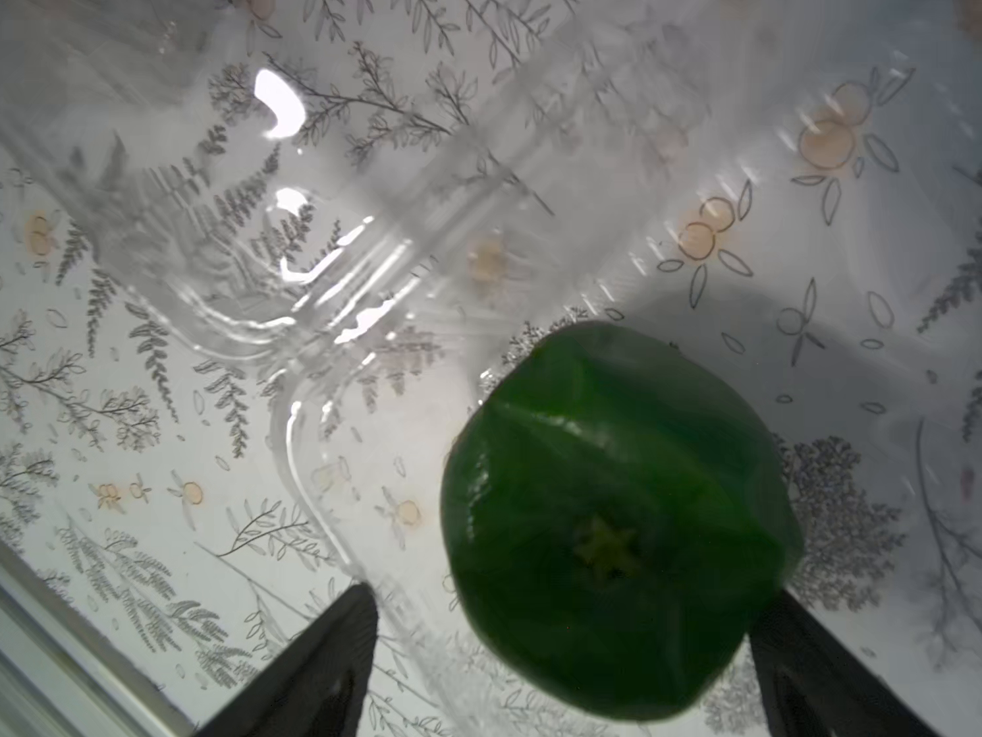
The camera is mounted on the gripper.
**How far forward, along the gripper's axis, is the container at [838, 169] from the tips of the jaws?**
0.056 metres.

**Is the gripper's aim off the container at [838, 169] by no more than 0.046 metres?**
No.

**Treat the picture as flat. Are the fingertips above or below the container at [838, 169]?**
Below.

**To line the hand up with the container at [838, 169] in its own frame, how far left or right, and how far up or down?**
Right 0.070 metres, then up 0.077 metres.

